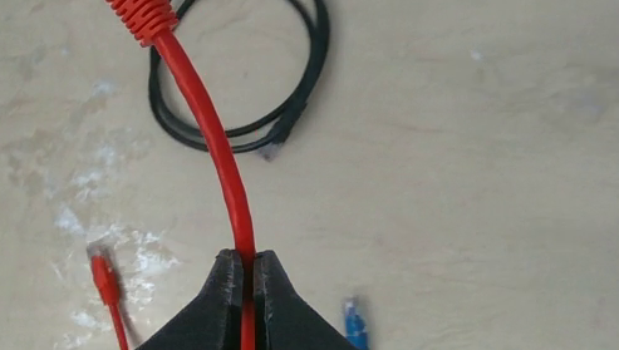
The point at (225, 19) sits thirty-eight centimetres from the camera.
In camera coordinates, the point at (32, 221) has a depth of thirty-nine centimetres.
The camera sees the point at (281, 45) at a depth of thirty-seven centimetres.
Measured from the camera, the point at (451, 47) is thirty-five centimetres away.
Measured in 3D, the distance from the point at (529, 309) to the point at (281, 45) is twenty-two centimetres.
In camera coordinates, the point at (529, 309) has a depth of thirty-one centimetres.
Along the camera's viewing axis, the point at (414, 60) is thirty-five centimetres out.
